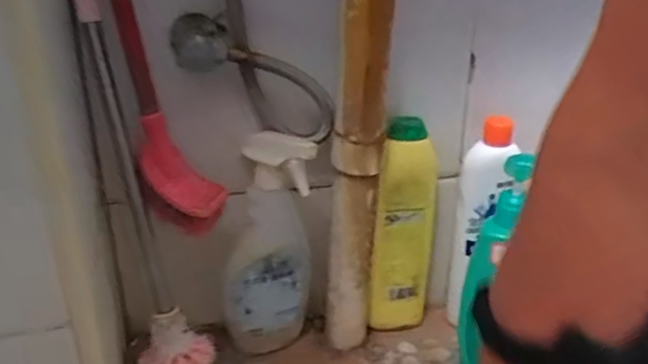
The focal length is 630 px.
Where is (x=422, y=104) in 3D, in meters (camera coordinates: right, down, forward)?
(0.105, -0.083, 0.673)

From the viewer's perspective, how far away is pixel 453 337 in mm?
736

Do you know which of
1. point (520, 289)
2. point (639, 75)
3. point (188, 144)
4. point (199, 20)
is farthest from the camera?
point (188, 144)

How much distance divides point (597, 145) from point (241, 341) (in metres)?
0.538

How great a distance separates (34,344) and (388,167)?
1.190ft

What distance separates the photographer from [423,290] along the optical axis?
739 mm

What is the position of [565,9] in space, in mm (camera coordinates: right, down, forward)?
(238, -170, 621)

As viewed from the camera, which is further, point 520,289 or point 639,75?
point 520,289

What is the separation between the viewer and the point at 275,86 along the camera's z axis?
0.607 metres

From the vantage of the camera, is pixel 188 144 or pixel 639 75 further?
pixel 188 144

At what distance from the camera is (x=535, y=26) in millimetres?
632

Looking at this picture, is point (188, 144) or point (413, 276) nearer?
point (188, 144)

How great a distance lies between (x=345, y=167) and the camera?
61.3cm

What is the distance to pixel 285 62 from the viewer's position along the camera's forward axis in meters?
0.591

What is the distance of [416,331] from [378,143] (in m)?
0.257

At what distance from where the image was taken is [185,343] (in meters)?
0.638

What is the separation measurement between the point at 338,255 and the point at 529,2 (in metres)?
0.324

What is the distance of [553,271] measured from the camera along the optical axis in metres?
0.249

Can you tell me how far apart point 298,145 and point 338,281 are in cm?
16.8

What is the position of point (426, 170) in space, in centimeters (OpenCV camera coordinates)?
(11.0, -1.2, 67.4)

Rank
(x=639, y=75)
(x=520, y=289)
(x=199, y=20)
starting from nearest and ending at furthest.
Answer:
(x=639, y=75), (x=520, y=289), (x=199, y=20)

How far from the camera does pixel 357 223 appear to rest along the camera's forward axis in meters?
0.648

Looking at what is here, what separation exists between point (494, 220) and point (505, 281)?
0.354m
